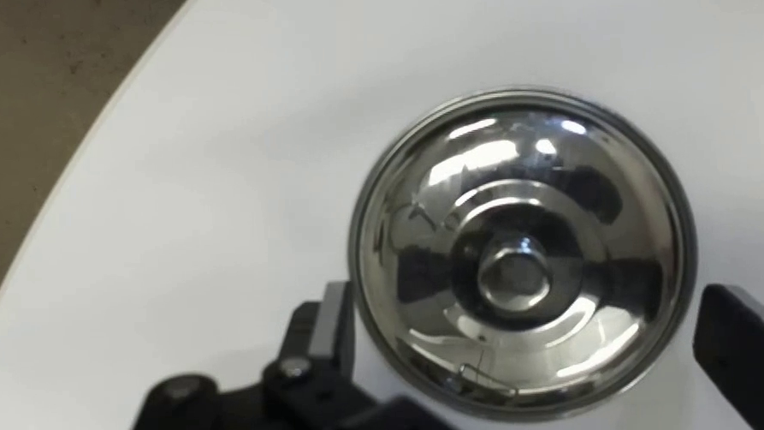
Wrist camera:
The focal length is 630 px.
Not the length, the width: how wide is the round shiny steel lid at x=524, y=225?
~3.8 in

Camera distance of the round shiny steel lid at x=524, y=225?
~6.9 in

